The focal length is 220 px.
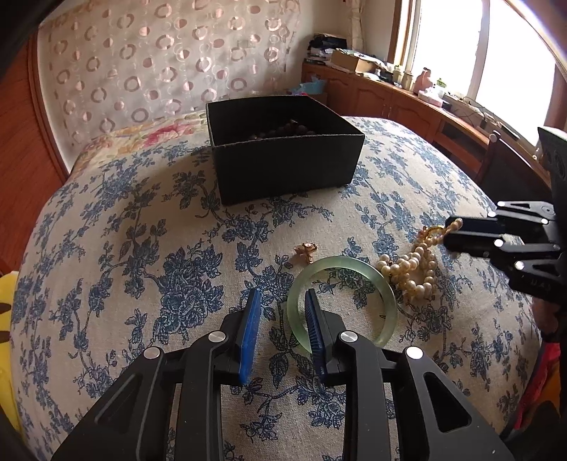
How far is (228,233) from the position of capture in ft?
0.528

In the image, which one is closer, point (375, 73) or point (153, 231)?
point (153, 231)

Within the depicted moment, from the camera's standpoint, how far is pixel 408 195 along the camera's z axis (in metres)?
0.208

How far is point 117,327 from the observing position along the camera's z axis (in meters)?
0.106

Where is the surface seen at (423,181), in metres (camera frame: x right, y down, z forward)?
(0.179, -0.076, 0.231)

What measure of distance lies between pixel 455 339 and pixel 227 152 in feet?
0.707

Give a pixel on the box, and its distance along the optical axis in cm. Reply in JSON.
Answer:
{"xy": [284, 159], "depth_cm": 15.9}

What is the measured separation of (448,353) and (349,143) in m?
0.182

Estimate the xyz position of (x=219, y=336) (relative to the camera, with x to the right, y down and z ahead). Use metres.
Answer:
(-0.024, 0.036, 0.075)

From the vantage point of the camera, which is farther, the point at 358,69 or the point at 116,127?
the point at 116,127

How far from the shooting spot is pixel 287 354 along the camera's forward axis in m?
0.110

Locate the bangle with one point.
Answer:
[385, 294]

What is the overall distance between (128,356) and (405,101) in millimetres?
1573

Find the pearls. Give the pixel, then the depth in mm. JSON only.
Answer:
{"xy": [415, 269], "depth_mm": 148}

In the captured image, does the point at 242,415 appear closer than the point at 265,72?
Yes

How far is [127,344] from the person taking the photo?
3.98 inches

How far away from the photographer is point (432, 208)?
0.200 m

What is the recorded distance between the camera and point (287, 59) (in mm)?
1546

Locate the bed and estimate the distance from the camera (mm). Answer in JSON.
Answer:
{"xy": [142, 269], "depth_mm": 135}

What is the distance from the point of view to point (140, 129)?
94.2 cm

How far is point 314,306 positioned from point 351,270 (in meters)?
0.059
